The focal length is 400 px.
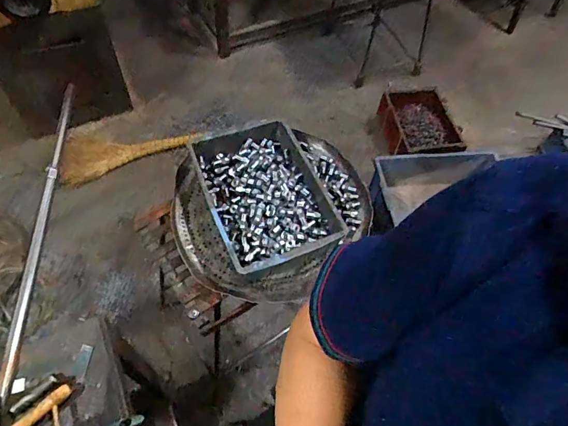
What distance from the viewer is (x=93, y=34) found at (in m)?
1.52

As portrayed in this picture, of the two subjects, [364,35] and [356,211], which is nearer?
[356,211]

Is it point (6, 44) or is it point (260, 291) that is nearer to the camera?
point (260, 291)

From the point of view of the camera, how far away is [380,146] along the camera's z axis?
1.75 metres

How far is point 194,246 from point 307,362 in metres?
0.43

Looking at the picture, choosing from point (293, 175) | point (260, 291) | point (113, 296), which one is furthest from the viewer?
point (113, 296)

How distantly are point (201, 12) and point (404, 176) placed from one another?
146.3cm

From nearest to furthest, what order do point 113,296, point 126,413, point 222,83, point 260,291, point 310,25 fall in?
point 126,413 < point 260,291 < point 113,296 < point 222,83 < point 310,25

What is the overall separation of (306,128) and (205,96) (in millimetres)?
549

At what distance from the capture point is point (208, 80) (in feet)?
6.61

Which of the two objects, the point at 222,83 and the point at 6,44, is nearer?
the point at 6,44

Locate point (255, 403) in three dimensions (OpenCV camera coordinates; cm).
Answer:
(-8.9, 59.8, 126.2)

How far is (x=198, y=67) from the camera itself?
1956mm

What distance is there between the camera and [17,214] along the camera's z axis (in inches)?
55.88

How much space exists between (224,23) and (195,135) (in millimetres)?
733

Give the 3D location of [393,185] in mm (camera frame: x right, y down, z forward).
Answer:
(459, -114, 1707)

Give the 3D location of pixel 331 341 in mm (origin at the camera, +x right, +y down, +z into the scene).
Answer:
(41, 111, 351)

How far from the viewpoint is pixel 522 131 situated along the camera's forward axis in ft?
6.52

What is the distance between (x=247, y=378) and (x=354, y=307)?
101.7 centimetres

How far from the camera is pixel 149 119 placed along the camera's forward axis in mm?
1852

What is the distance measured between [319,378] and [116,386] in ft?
1.18

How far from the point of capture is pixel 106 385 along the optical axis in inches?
22.23

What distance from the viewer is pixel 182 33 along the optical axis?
2258 mm
